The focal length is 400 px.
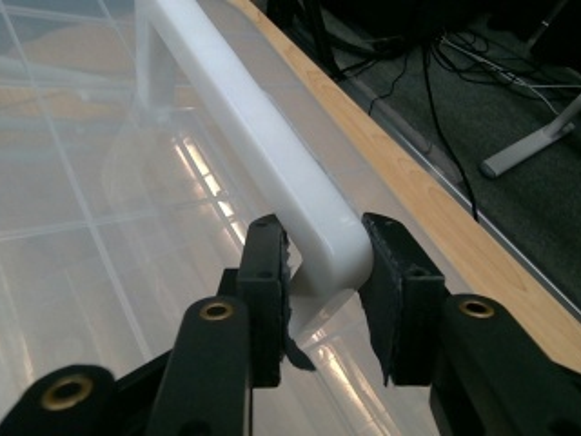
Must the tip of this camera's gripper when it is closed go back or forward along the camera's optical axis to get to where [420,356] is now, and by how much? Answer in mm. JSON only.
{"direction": "back", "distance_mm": 37}

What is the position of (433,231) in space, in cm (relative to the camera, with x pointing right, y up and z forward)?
(14.5, -1.4, 40.0)

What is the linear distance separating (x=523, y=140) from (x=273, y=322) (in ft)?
5.285

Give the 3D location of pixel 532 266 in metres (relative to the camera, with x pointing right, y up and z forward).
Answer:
(0.739, -0.147, 1.194)

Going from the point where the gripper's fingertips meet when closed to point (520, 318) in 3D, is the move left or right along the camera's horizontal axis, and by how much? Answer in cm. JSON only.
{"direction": "right", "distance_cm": 20.4}

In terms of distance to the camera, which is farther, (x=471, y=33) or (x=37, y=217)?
(x=471, y=33)

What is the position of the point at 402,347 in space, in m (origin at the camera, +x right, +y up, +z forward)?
(0.021, -0.025, 0.075)

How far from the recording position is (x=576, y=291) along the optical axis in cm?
116.7

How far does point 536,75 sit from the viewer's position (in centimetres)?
166.0

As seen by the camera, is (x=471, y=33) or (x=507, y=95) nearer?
(x=507, y=95)

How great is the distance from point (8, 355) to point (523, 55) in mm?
2077

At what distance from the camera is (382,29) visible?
5.076 ft

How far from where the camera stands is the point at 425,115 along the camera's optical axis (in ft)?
4.764

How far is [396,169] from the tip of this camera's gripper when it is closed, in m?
0.346

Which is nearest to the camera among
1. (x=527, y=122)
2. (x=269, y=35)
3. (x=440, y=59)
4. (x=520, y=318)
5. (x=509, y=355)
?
(x=509, y=355)

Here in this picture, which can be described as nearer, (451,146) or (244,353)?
(244,353)

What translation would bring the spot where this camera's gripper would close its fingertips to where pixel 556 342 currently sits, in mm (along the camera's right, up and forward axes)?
(234, -107, 245)

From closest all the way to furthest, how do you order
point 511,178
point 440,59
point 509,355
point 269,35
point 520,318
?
point 509,355
point 520,318
point 269,35
point 511,178
point 440,59

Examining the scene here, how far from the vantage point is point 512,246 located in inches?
47.97

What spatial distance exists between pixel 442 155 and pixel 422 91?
30.8cm

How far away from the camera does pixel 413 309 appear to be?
0.073m

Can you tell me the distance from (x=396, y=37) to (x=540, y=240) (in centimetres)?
89.7

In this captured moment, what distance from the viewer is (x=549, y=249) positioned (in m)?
1.229

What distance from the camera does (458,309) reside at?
68 millimetres

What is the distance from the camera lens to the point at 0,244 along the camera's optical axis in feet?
0.719

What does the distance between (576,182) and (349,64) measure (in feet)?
3.038

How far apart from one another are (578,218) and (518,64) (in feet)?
2.511
